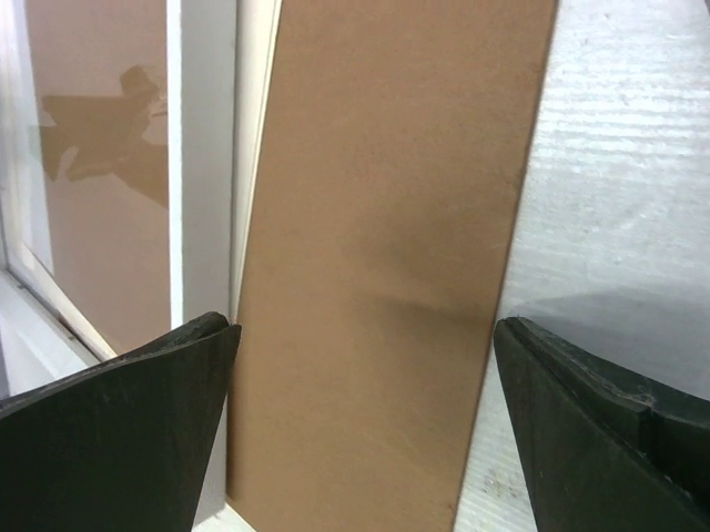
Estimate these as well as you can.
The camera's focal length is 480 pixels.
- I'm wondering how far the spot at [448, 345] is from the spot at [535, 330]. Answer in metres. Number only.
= 0.045
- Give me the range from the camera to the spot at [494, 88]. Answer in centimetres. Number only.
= 13.8
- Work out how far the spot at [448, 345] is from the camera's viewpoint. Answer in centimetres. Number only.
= 16.4
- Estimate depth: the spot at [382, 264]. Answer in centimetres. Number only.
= 17.8
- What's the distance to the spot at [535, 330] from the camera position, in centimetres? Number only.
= 12.3
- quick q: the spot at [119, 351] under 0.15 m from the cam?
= no
